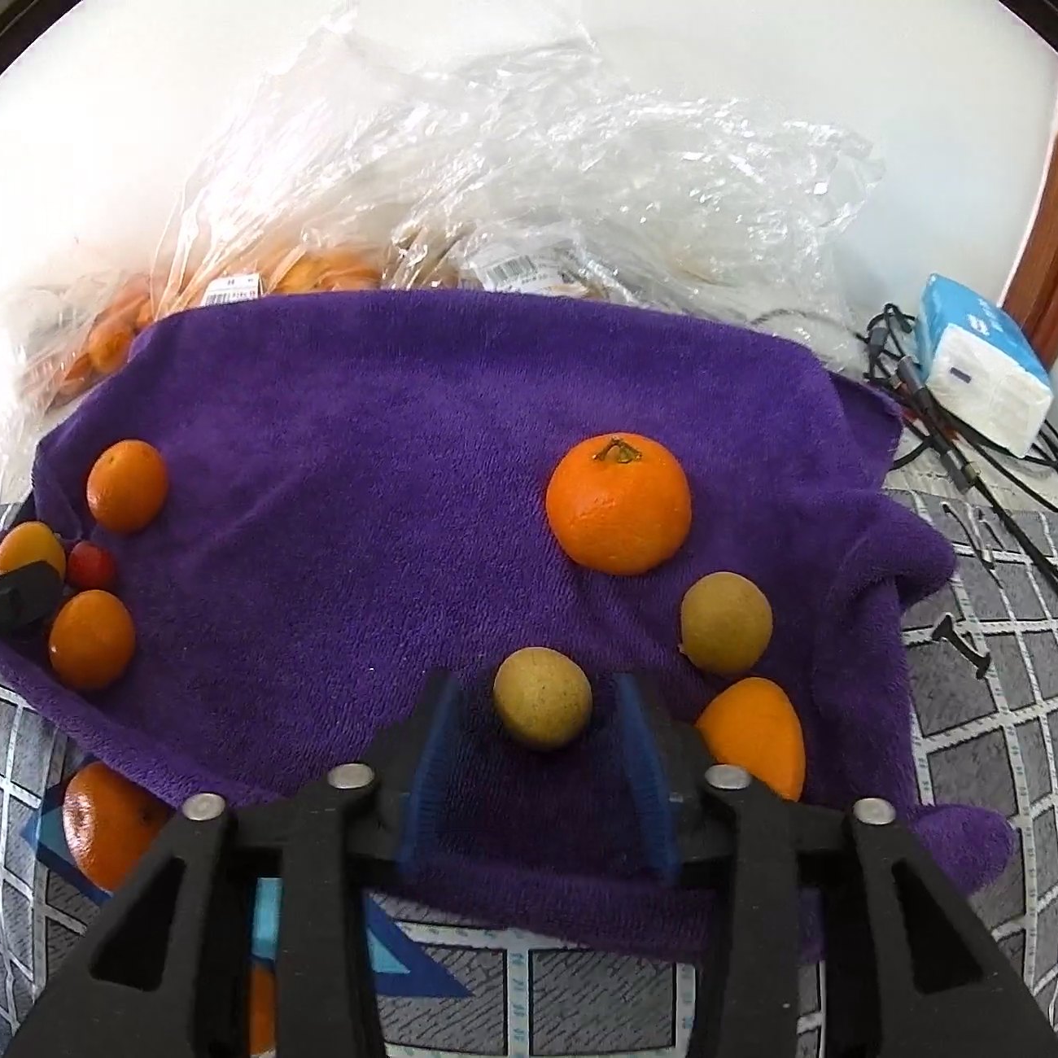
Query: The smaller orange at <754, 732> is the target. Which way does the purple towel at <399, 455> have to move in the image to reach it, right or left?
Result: right
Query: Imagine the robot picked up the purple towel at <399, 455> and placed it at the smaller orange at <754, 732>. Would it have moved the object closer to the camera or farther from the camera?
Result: closer
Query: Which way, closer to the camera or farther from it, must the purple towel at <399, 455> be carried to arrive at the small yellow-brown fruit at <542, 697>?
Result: closer
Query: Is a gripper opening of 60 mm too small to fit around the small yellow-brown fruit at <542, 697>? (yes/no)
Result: No
